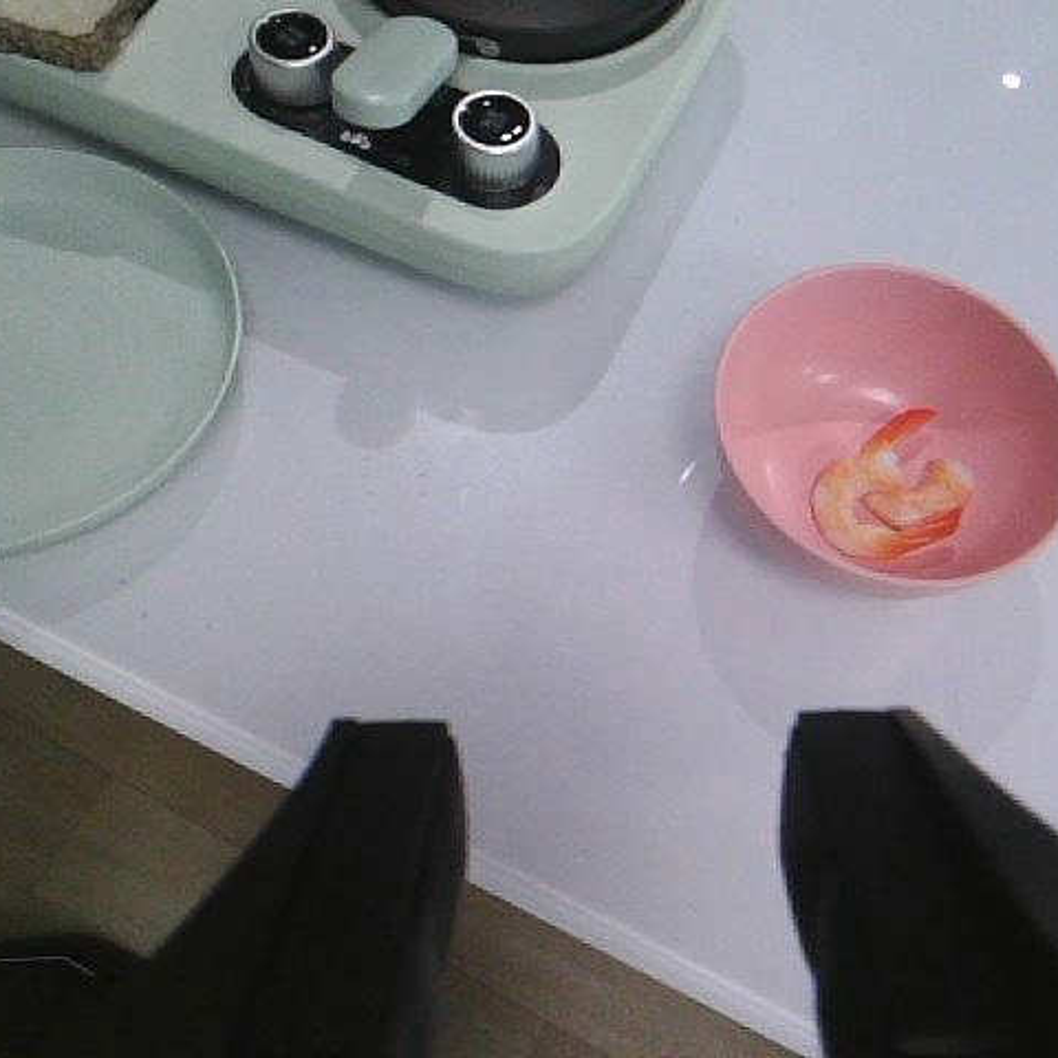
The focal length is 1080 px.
The true width of the silver knob at column 492, row 122 is 0.03 m.
Taking depth into account, the pale green plate at column 71, row 303 and the pink bowl at column 845, row 347 are 0.31 m apart.
